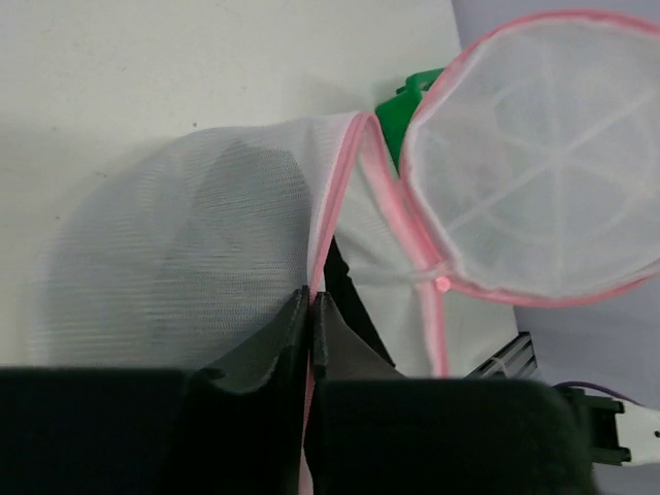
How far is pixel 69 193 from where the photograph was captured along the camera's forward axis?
21.3cm

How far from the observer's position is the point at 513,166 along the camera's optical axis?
0.233 m

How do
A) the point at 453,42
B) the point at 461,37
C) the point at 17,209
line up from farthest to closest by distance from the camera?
the point at 461,37 → the point at 453,42 → the point at 17,209

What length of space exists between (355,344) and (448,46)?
0.745 metres

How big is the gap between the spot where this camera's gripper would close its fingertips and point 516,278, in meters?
0.147

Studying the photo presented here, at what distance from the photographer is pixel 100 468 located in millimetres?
29

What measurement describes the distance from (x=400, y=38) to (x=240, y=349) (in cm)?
57.9

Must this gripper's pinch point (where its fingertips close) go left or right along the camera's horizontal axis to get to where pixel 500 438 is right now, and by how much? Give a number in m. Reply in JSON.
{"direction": "right", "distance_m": 0.019}

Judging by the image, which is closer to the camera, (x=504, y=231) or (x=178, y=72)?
(x=504, y=231)

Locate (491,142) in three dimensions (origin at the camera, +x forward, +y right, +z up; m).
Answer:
(0.236, 0.096, 0.063)

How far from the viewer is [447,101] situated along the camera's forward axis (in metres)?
0.238

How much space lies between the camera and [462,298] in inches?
22.38

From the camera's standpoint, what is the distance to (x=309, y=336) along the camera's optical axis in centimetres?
10.6

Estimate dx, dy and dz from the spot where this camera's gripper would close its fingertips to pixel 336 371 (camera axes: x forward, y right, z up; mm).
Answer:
(-72, 7, -6)

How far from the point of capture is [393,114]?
1.488ft

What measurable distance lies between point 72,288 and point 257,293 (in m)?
0.107

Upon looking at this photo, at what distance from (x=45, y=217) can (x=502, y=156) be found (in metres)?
0.251

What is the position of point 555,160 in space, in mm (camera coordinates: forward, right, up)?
(222, 126, 50)

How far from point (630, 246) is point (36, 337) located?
0.298 m

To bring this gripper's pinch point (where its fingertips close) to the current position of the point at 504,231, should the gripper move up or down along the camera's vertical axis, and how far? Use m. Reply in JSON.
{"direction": "up", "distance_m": 0.029}

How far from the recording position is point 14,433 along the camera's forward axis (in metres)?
0.031

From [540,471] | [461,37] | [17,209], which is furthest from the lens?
[461,37]

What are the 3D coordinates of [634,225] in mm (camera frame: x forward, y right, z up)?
(205, 157, 13)

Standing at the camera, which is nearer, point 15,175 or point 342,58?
point 15,175

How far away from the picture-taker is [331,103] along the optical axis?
1.338ft

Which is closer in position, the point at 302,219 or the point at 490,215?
the point at 302,219
